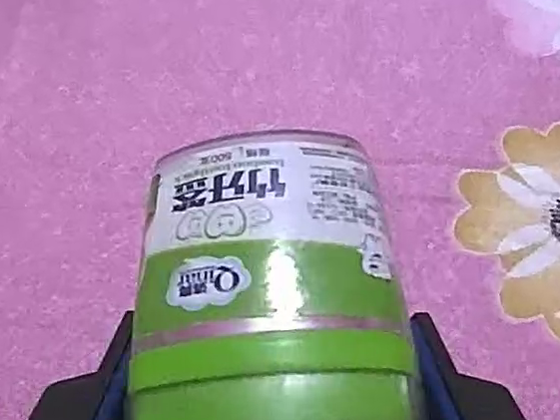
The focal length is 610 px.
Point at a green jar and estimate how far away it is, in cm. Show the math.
Pixel: (270, 311)
Opposite edges: (130, 348), (411, 328)
Apparent size = √((411 − 130)² + (348 − 328)²) = 282 px
True size ≈ 4.4 cm
Distance = focal length × true size / apparent size = 610 × 4.4 / 282 = 9.5 cm
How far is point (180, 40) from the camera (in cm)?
19.2
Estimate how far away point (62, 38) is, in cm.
19.9
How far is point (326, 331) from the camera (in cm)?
8.7
